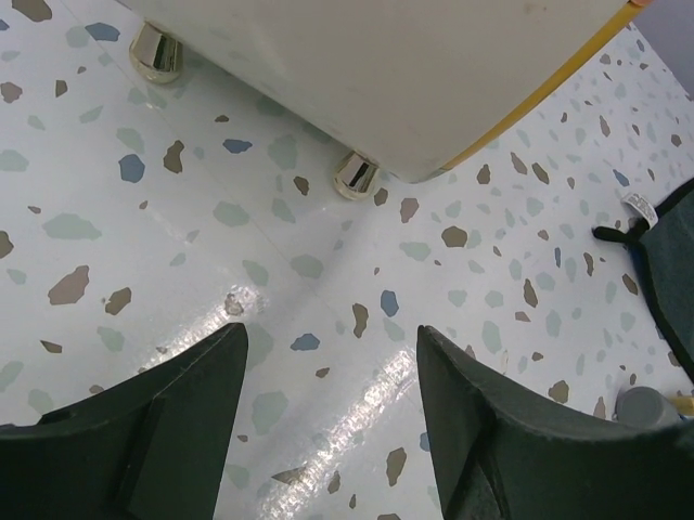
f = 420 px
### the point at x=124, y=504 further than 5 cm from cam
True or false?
true

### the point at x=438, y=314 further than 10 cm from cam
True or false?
true

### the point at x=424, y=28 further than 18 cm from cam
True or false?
false

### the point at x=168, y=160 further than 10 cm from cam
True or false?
true

